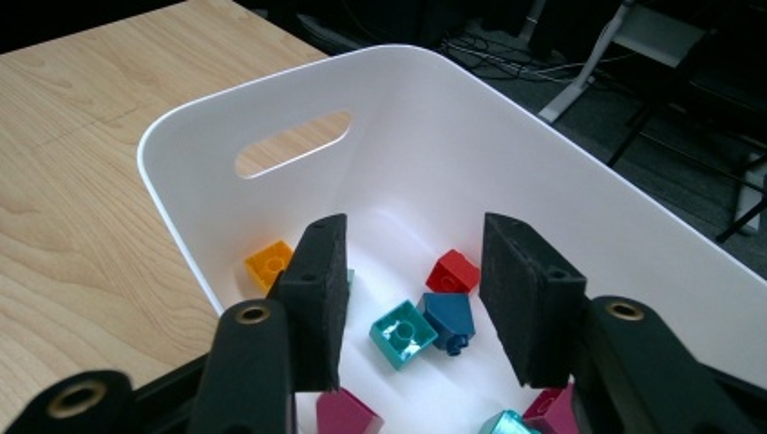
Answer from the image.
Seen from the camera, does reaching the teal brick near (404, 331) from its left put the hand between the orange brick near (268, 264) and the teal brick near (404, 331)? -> yes
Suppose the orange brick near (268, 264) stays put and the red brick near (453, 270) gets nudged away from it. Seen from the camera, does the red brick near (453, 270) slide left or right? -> right
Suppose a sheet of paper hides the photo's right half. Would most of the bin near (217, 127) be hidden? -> no
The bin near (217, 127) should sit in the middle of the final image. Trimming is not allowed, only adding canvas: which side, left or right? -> left
